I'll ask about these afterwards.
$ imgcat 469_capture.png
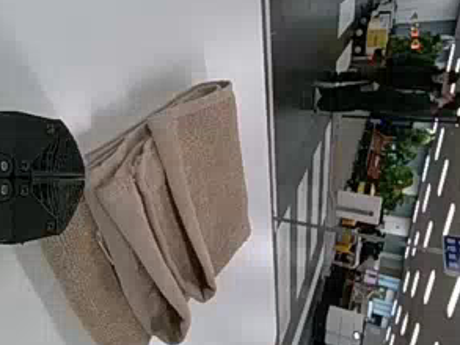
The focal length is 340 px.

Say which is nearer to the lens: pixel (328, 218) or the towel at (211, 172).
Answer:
the towel at (211, 172)
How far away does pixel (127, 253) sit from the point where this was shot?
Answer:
0.23 meters
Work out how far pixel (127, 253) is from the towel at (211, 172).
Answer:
0.11 meters
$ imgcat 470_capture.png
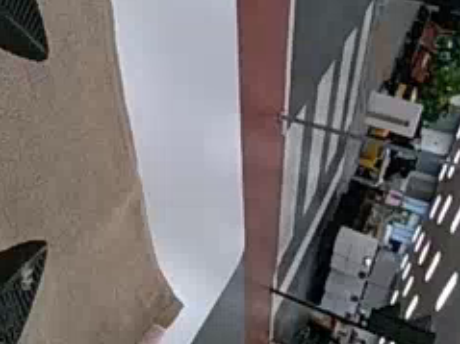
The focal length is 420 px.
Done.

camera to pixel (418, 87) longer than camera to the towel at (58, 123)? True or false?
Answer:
true
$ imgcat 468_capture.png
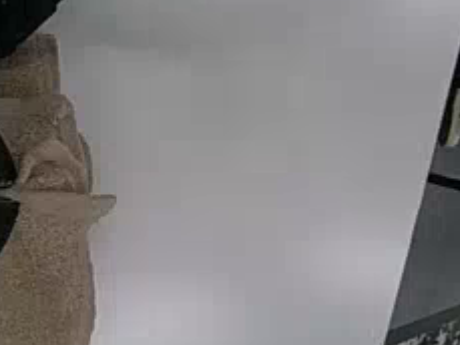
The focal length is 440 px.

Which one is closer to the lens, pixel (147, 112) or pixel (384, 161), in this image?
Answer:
pixel (147, 112)
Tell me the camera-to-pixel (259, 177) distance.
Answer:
0.41 meters
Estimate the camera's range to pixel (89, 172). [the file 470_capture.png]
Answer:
0.31 meters
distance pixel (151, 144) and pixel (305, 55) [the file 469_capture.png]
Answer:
4.26 meters
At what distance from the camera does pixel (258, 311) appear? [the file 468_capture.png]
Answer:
0.45 meters
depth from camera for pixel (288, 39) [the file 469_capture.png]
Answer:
3.49 meters
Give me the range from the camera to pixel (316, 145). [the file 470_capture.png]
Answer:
5.24 meters
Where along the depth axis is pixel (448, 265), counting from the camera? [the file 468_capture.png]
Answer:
2.77 meters
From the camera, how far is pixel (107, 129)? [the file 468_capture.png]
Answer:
0.30 meters
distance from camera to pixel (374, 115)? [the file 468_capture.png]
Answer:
0.49 meters
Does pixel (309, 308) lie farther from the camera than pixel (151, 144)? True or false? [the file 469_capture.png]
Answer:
true
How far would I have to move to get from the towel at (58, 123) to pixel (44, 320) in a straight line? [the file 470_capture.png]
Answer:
0.16 meters
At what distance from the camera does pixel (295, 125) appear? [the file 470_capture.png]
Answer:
4.08 meters
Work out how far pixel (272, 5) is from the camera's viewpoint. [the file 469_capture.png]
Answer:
2.96 meters
